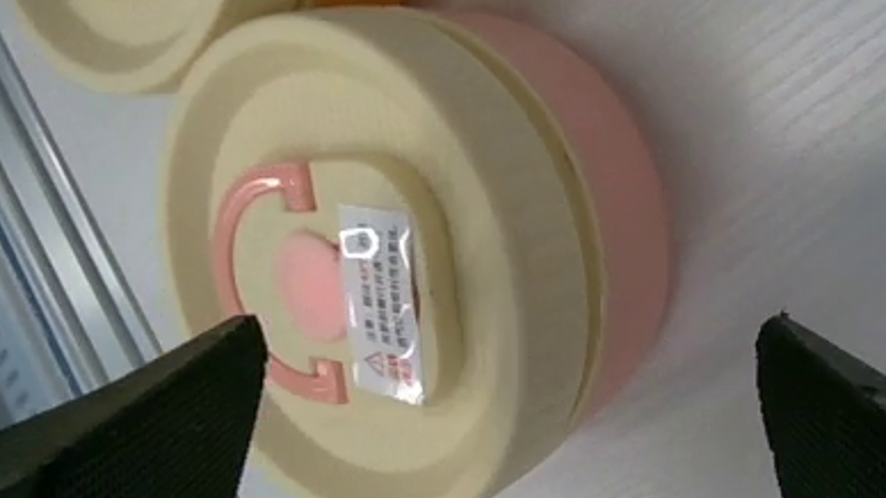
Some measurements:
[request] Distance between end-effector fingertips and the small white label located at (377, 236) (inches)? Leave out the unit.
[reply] 1.7
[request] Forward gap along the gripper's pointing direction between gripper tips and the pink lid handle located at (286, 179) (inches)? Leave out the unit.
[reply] 1.9
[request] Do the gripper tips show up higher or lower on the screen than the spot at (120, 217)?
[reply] lower
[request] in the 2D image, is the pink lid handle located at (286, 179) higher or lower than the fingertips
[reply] higher
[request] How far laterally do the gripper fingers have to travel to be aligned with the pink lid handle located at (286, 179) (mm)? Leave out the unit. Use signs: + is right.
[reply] -48
